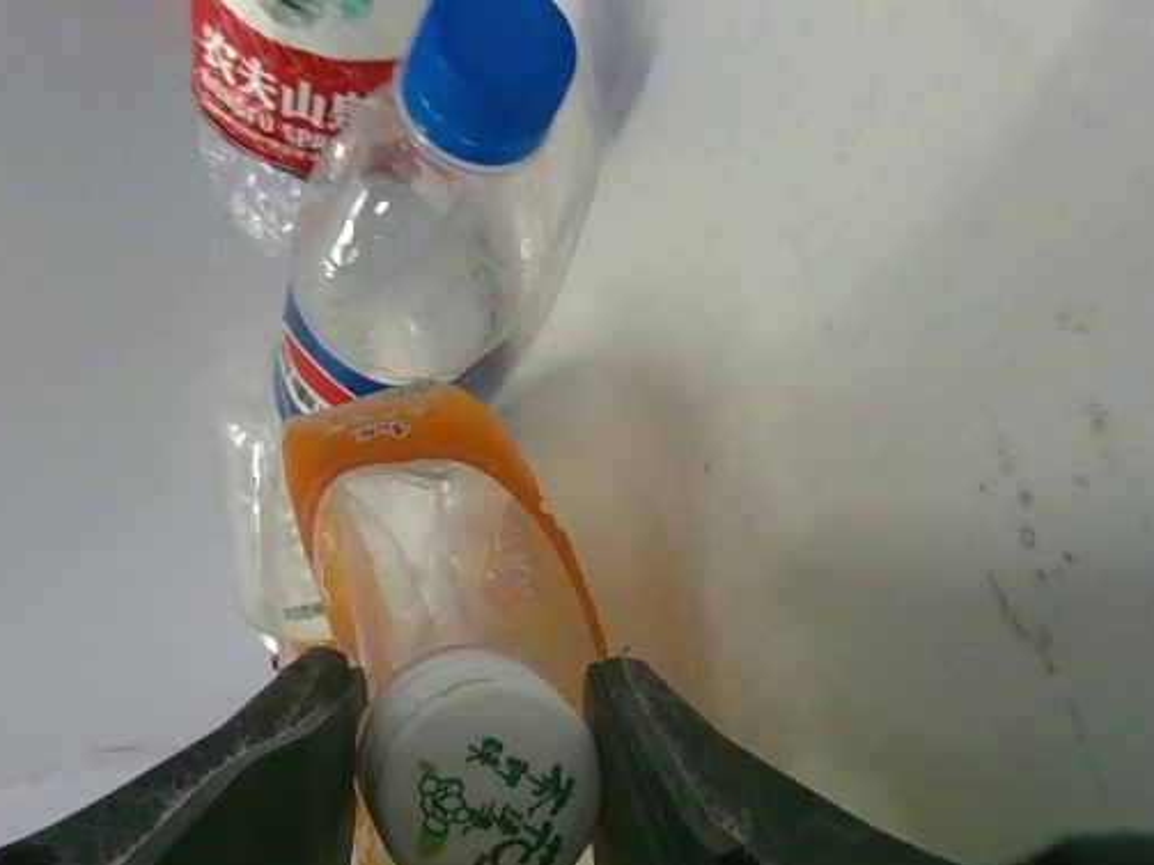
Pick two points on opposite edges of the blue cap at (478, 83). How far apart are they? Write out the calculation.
Actual size ≈ 3.2 cm
Edges: (402, 83), (570, 83)
Apparent size = 570 − 402 = 168 px
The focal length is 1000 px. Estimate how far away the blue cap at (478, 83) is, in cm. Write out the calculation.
Distance = focal length × actual size ÷ apparent size = 1000 × 3.2 ÷ 168 = 19.0 cm
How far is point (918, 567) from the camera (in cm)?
13.4
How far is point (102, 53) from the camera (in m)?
0.290
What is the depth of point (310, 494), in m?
0.197
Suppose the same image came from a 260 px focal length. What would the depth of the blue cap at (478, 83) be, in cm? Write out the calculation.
Distance = focal length × actual size ÷ apparent size = 260 × 3.2 ÷ 168 = 5.0 cm
